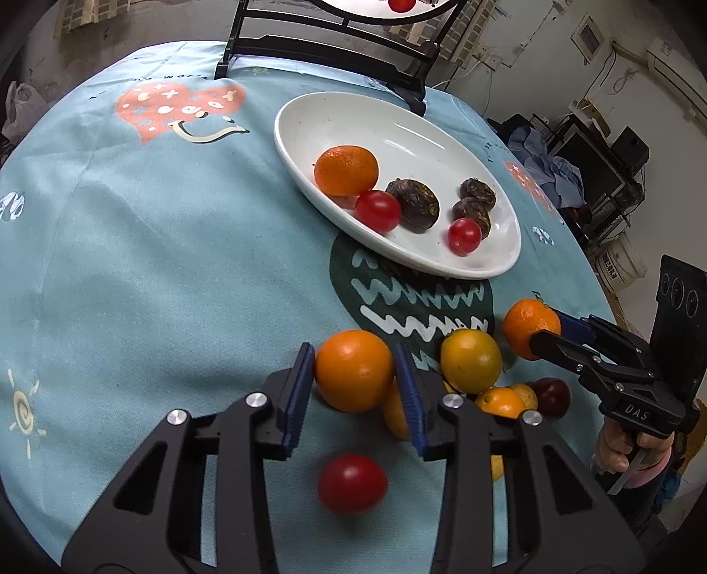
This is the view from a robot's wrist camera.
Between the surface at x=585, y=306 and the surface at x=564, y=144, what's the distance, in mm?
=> The straight-line distance between the surface at x=585, y=306 and the surface at x=564, y=144 is 1433 millimeters.
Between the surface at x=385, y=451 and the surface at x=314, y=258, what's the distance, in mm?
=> The straight-line distance between the surface at x=385, y=451 and the surface at x=314, y=258 is 119 millimeters.
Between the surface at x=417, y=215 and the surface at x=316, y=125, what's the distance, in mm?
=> The straight-line distance between the surface at x=417, y=215 and the surface at x=316, y=125 is 143 millimeters.
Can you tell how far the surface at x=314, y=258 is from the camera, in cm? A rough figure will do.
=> The estimated depth of the surface at x=314, y=258 from the camera is 17 centimeters.
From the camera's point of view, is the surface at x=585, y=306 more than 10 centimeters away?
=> Yep
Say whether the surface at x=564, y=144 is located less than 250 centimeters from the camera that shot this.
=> Yep
